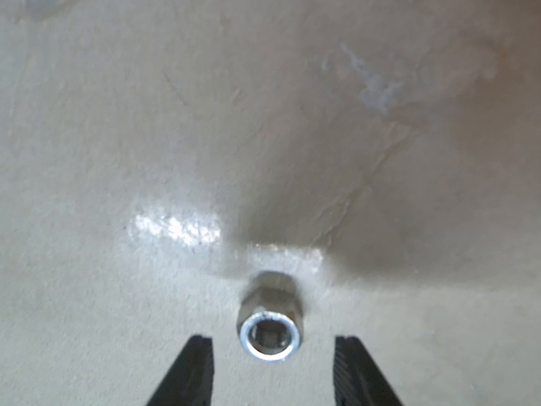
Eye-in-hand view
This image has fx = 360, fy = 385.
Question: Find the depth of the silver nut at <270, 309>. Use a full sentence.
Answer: Along the camera's viewing axis, the silver nut at <270, 309> is 0.110 metres out.

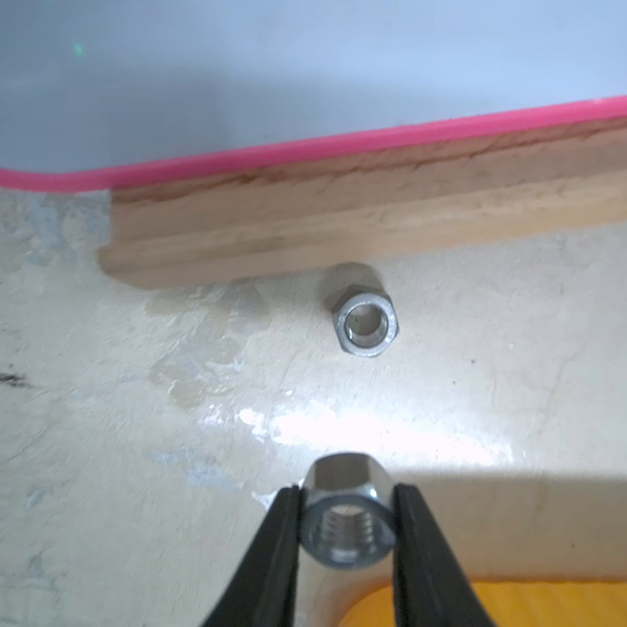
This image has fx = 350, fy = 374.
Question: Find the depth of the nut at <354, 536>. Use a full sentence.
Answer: Along the camera's viewing axis, the nut at <354, 536> is 0.089 metres out.

